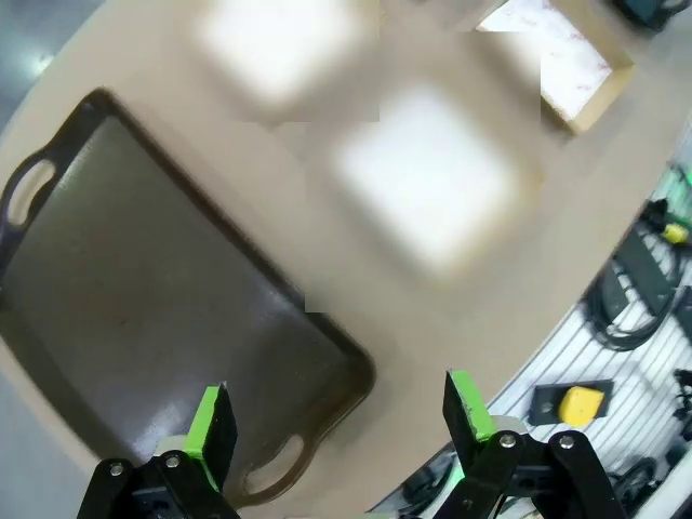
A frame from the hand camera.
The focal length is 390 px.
Q1. Which object lies further away from the lens, the spot at (369, 360) or the spot at (653, 415)?
A1. the spot at (653, 415)

Q2. What distance separates the spot at (212, 214) from the camera, in m?
A2. approx. 0.330 metres

Q3. Would you say the spot at (351, 152) sits under 0.6 metres away from the camera? Return a boolean.
A3. true

Q4. If I'm looking through this camera, how far away is the spot at (239, 210), in m?
A4. approx. 0.334 metres

Q5. Give the depth of the spot at (301, 112) relative to the camera. Give it in m.
A5. approx. 0.330 metres

Q6. Using depth, how far is the spot at (369, 360) from the spot at (301, 112), in m?
A6. approx. 0.222 metres

Q7. For the log: distance between the spot at (239, 210) and the spot at (653, 415), in m?
A7. approx. 0.738 metres

